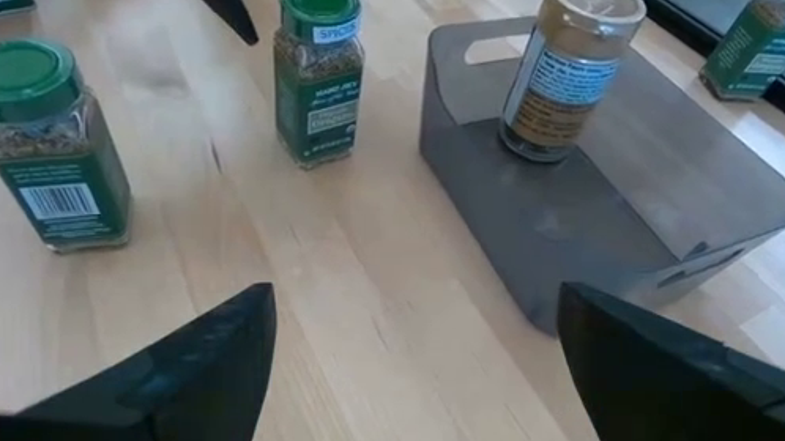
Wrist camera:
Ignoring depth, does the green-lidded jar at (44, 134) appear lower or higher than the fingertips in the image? Higher.
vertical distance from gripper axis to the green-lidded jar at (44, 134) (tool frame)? Up 0.5 in.
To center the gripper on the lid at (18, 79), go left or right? Left.
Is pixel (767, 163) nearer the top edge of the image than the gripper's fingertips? Yes.
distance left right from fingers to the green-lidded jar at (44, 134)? Left 6.1 in.
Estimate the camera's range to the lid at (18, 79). About 8.2 in.
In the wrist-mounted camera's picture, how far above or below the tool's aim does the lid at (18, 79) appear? Up 1.4 in.
